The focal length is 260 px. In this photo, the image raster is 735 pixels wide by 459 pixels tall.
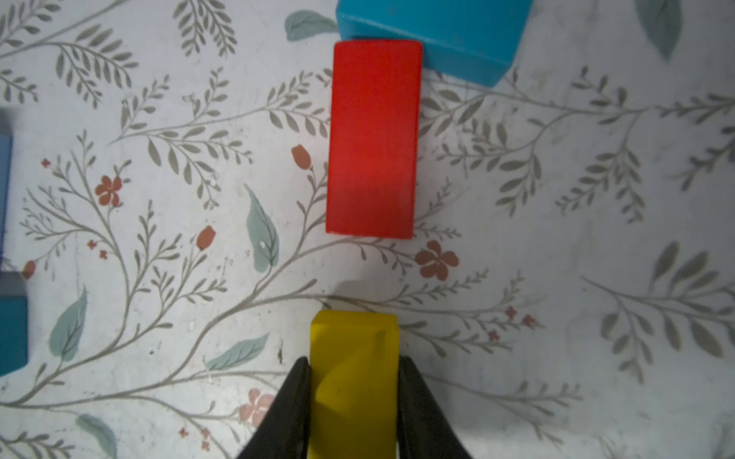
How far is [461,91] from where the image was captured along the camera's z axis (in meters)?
0.096

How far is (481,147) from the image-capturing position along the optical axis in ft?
0.313

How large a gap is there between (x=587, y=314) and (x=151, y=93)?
190 millimetres

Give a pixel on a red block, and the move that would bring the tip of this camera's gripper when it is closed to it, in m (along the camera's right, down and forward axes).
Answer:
(374, 138), offset (0.005, -0.077, -0.010)

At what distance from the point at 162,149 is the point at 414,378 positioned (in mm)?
128

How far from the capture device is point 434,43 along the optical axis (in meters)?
0.083

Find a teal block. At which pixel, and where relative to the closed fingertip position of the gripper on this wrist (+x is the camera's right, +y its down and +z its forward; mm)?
(437, 23), offset (25, -111, -13)

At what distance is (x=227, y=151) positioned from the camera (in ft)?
0.346

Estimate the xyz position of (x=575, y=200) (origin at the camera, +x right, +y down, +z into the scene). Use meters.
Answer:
(0.079, -0.008, 0.093)

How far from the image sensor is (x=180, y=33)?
10.7 centimetres

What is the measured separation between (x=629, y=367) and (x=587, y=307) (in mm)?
24

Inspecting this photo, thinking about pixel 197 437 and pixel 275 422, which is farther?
pixel 197 437

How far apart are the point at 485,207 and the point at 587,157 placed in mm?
39

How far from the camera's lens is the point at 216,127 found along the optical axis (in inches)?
4.17

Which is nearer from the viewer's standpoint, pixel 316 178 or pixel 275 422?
pixel 275 422

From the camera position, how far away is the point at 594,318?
92 mm

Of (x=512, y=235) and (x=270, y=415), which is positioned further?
(x=512, y=235)

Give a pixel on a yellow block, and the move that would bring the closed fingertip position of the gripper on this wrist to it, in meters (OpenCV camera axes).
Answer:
(355, 337), offset (-0.001, -0.017, -0.013)

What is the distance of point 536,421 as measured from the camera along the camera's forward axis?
95 millimetres

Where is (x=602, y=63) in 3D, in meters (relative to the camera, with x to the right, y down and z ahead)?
(0.088, -0.054, 0.091)
